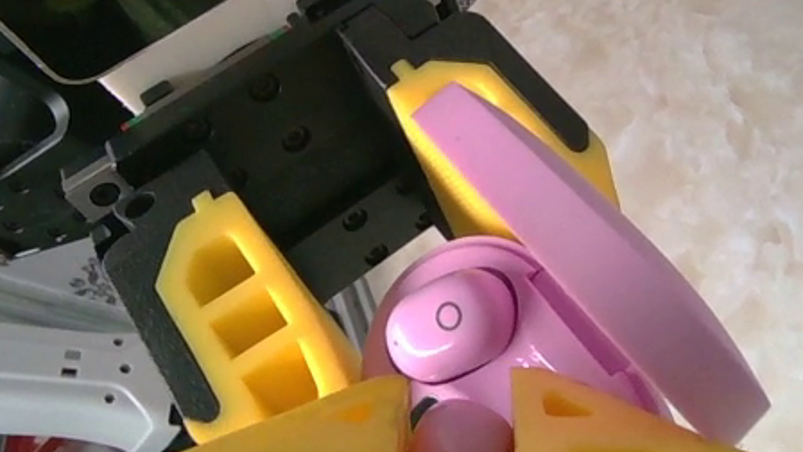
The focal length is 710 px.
Operator: If the camera turned toward the pink lid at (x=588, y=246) and badly overshot, from which edge of the view would the pink lid leave, left or right?
Robot: Left
Operator: If the pink lid were knocked directly away from the pink earbud at (x=448, y=327), would it slide toward the right or left edge of the picture?
Robot: Right
Operator: Counting pixel rows from the top of the image, which of the pink earbud at (x=448, y=327) or the pink lid has the lower row index?
Robot: The pink lid
Operator: In a y-up frame laid over the photo, is the y component of the offset vector from the pink earbud at (x=448, y=327) toward the pink lid positive or negative?
Robot: Positive
